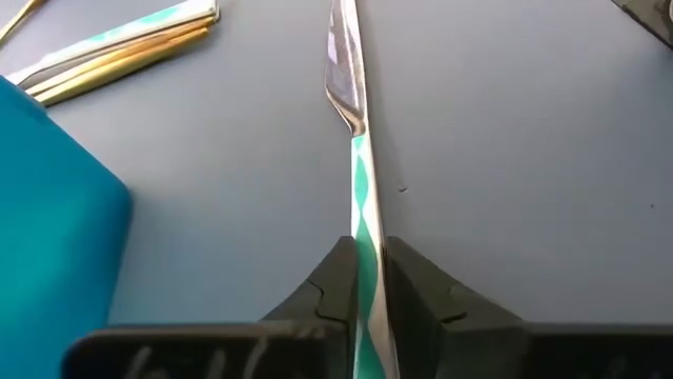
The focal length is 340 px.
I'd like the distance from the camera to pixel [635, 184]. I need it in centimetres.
approx. 8.9 cm
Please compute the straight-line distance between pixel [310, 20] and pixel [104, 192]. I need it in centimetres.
approx. 10.5 cm
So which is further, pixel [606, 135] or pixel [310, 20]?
pixel [310, 20]
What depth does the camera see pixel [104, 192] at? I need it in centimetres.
approx. 12.0 cm
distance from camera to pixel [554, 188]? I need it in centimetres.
approx. 9.3 cm
